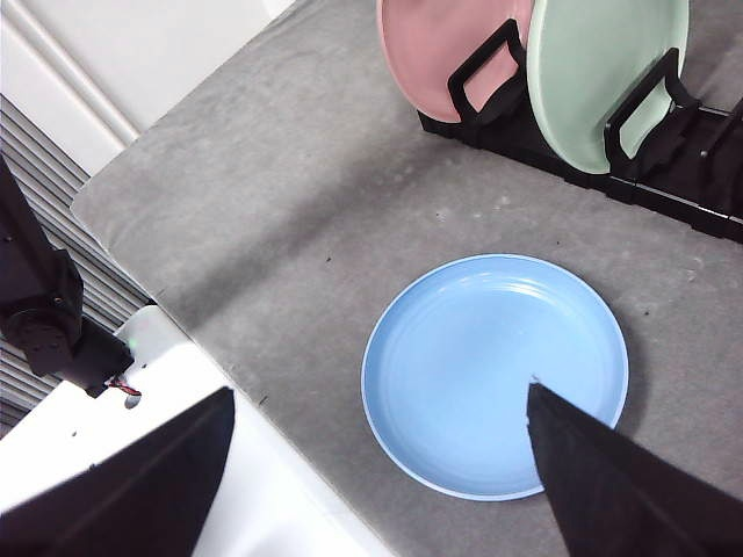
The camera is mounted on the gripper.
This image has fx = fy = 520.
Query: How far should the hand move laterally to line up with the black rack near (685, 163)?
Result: right by 26.2 centimetres
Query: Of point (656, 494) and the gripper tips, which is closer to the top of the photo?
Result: the gripper tips
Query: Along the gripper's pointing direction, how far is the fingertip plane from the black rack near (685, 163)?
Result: approximately 35.3 centimetres
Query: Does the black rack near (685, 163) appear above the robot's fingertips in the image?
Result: yes
